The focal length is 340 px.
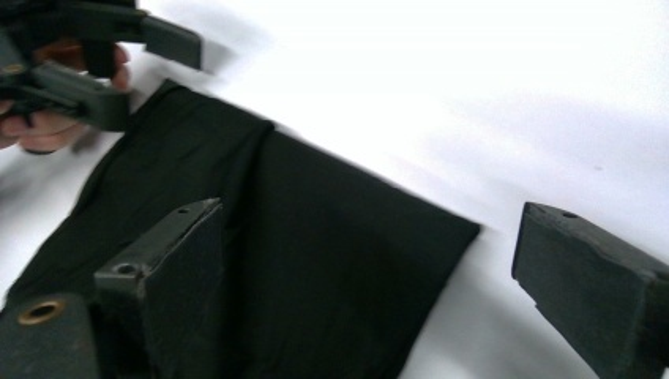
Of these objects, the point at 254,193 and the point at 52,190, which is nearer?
the point at 254,193

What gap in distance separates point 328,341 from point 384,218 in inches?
2.11

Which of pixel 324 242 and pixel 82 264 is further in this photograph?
pixel 82 264

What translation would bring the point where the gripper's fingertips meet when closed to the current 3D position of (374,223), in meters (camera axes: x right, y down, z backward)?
(0.008, 0.008, -0.033)

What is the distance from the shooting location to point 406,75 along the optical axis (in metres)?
0.175

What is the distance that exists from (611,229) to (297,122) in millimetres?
147

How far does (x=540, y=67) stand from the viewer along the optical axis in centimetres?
14.8

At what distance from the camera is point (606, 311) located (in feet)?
0.202

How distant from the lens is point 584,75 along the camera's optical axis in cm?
13.9

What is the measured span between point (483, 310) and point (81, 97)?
0.199 metres

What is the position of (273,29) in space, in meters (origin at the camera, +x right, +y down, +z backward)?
(-0.042, -0.111, -0.238)

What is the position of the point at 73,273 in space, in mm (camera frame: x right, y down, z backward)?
(-165, 53, -215)

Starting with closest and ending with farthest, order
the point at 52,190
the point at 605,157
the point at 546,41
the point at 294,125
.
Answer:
the point at 605,157
the point at 546,41
the point at 294,125
the point at 52,190

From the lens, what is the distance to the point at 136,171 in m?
0.230

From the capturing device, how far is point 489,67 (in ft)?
0.518

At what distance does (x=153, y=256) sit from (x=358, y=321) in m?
0.090

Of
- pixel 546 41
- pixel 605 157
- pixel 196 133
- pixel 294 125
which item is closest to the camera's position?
pixel 605 157

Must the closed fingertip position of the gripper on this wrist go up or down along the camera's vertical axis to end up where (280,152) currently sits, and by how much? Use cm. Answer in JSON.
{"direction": "up", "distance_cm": 2.6}

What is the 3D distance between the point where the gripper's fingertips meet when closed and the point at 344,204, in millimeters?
43

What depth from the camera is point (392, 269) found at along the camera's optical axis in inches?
5.30

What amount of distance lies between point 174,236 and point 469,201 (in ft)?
0.355

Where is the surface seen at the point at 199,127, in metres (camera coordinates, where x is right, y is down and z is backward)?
(-0.087, -0.040, -0.221)

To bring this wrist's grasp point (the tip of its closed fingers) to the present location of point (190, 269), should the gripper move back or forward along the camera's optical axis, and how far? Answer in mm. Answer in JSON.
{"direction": "back", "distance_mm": 37}

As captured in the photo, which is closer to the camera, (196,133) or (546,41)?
(546,41)

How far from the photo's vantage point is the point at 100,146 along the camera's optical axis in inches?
10.45

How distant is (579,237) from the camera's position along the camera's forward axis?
68mm

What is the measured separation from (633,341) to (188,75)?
0.917 feet
